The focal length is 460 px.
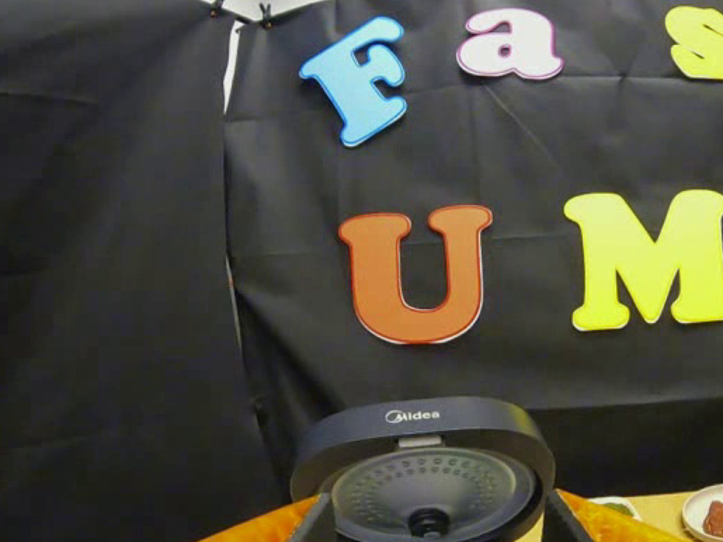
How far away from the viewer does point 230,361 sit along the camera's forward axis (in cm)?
93.5

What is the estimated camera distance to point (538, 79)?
0.787 metres

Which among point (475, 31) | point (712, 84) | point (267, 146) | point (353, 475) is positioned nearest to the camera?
point (353, 475)

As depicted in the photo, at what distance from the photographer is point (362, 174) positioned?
3.040 feet

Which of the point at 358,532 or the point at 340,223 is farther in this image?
the point at 340,223

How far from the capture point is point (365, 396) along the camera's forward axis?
0.906 m

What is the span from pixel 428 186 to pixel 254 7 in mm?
791

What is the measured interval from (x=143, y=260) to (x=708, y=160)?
3.682ft

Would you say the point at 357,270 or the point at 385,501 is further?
the point at 357,270

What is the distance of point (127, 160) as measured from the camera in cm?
78.2

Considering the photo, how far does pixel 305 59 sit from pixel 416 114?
0.350 metres

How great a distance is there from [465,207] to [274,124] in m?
0.505

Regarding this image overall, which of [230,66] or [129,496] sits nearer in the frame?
[129,496]

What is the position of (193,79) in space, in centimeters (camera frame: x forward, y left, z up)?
(90.2, 41.0, 49.9)

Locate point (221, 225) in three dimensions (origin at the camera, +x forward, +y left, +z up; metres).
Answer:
(0.963, 0.316, 0.117)

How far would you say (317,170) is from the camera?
96.4 cm

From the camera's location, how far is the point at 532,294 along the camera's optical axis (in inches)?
31.19

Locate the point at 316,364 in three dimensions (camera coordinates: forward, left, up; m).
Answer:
(0.944, 0.101, -0.225)

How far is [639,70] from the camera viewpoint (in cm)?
70.0

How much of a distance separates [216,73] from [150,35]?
0.219m

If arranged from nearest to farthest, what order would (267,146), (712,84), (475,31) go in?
(712,84) → (475,31) → (267,146)

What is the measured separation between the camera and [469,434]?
0.268 m

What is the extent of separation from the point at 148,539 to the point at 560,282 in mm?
1011
